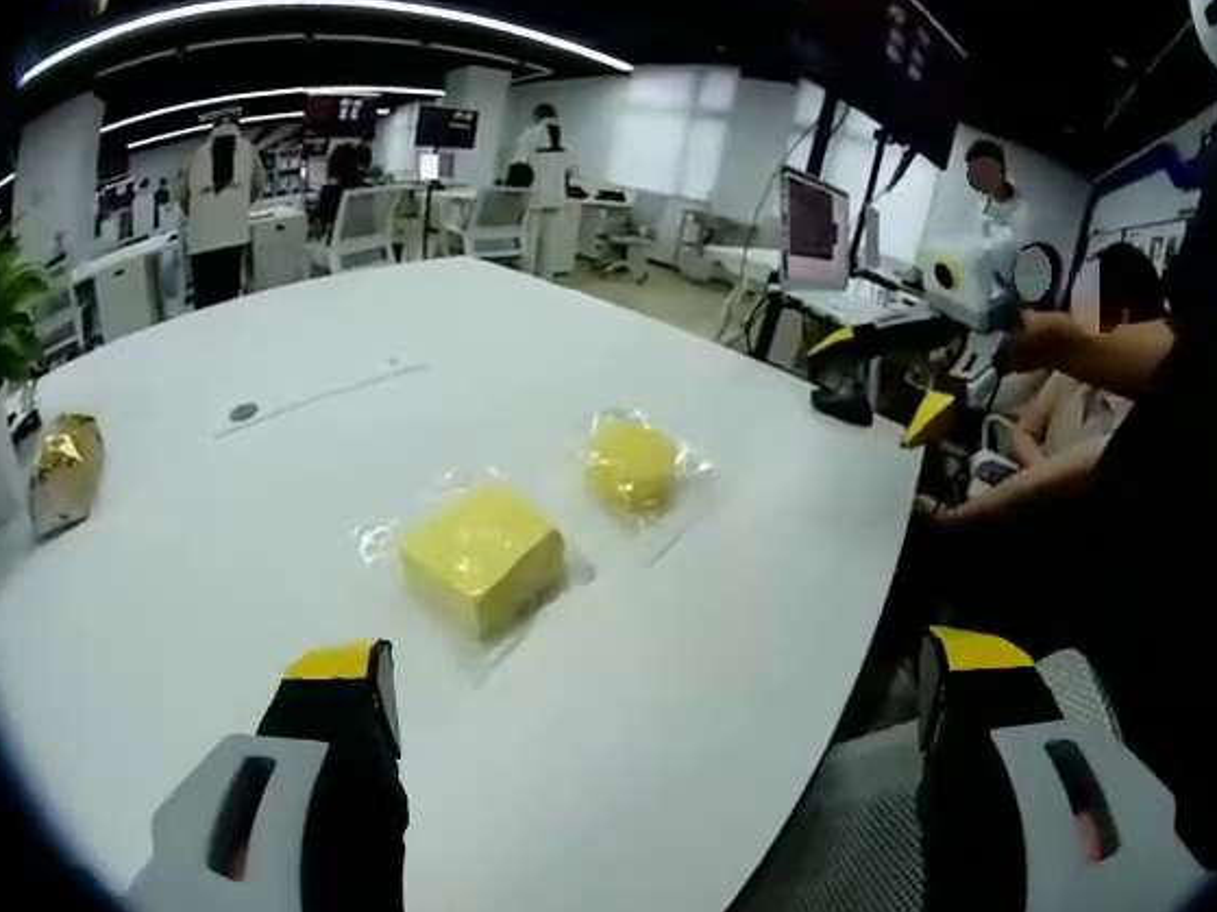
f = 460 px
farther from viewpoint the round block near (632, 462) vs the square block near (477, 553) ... the round block
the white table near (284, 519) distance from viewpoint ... 0.277 metres
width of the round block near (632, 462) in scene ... 0.075 metres
